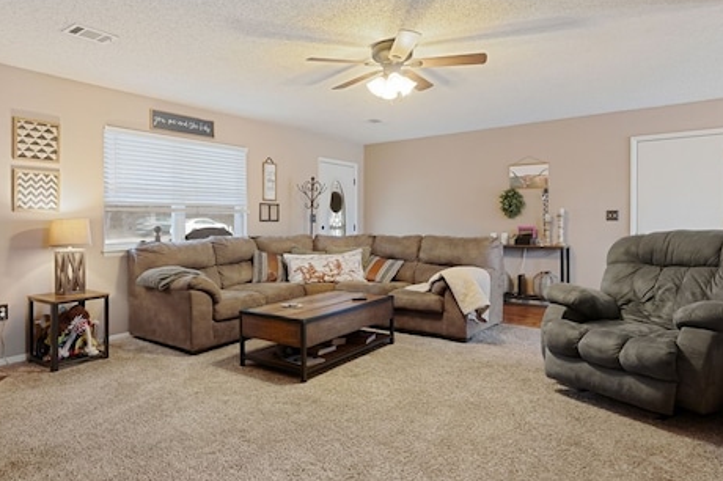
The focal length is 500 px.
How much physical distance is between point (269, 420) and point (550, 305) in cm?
200

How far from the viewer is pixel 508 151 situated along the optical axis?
6.78 m

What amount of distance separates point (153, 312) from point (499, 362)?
9.53ft

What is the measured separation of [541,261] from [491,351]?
8.65ft

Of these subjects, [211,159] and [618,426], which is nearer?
[618,426]

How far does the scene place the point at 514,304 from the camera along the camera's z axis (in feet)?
21.6

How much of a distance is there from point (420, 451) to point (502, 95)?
3712 mm

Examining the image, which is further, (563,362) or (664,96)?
(664,96)

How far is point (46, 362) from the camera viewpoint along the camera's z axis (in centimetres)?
364

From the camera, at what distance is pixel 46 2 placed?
2.63m

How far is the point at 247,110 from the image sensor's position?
5453mm

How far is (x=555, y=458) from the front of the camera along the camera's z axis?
2.46m

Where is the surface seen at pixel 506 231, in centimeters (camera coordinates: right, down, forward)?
(190, -12, 683)

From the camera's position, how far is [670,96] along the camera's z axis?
5.36m

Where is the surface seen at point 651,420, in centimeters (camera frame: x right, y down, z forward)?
(157, 98, 293)

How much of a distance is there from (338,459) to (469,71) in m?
3.22

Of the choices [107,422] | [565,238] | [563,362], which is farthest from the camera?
[565,238]

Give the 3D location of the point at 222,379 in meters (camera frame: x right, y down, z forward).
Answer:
(-0.96, 0.96, 3.39)

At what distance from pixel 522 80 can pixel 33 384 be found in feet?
14.9

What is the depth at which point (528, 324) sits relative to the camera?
5397 millimetres

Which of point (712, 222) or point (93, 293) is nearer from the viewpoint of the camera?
point (93, 293)

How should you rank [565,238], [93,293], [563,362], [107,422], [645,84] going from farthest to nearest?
[565,238] → [645,84] → [93,293] → [563,362] → [107,422]

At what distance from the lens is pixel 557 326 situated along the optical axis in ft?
10.6
